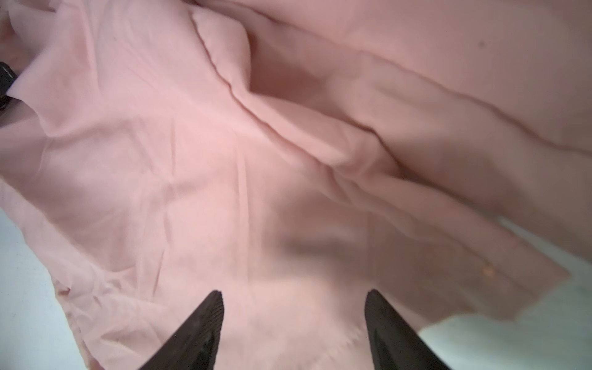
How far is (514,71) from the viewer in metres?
0.085

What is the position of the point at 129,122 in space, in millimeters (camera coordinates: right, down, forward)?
(-125, -42, 156)

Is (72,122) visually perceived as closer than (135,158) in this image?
No

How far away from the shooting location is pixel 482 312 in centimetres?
9.4

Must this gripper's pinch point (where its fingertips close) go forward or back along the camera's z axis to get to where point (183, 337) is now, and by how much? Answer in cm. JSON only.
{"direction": "back", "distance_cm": 2.7}

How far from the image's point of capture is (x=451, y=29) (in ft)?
0.302

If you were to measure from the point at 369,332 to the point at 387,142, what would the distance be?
0.266ft

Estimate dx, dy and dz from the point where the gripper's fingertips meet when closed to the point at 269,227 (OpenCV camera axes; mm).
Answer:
(-15, -24, 34)

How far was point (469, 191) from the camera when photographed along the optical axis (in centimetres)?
9.4

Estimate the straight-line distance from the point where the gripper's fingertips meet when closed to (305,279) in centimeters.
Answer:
3.0

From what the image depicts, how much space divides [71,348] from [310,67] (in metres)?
0.366

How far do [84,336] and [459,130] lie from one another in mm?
339

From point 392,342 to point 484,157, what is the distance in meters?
0.081

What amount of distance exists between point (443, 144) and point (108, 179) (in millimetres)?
240

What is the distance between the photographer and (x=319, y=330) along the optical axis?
0.403 ft

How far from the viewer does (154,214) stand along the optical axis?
6.26 inches

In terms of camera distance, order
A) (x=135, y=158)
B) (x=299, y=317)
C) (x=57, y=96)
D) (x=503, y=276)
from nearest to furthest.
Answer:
(x=503, y=276) → (x=299, y=317) → (x=135, y=158) → (x=57, y=96)

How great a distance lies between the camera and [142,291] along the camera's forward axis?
16.9cm

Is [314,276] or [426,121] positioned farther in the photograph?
[314,276]

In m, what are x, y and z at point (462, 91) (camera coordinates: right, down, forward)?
(0.074, -0.037, 0.091)

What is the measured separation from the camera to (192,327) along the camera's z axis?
0.071 m

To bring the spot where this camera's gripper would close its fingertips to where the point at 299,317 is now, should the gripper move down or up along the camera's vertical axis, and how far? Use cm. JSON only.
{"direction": "down", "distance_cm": 2.7}

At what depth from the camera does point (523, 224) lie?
0.289 ft

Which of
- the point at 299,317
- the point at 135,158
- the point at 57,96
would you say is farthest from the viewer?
the point at 57,96

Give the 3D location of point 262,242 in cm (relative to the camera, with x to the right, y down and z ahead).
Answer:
(-2.0, 3.6, 13.1)

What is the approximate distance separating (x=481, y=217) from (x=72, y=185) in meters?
0.304

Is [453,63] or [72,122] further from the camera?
[72,122]
